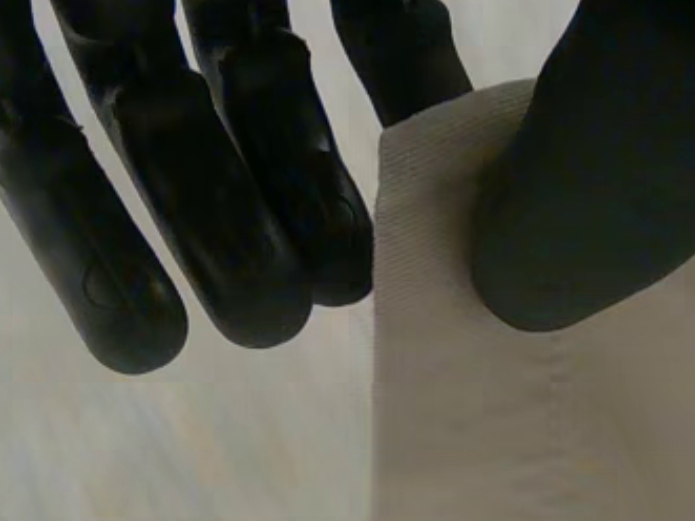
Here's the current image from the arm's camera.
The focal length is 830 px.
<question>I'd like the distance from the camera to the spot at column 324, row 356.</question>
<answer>0.702 meters</answer>
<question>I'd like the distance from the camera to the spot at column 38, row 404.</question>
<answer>0.693 meters</answer>
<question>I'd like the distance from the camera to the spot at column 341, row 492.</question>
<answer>0.666 meters</answer>
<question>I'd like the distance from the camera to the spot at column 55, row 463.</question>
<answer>0.678 meters</answer>
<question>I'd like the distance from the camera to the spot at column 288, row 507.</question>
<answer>0.664 meters</answer>
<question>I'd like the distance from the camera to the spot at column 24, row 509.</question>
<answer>0.667 meters</answer>
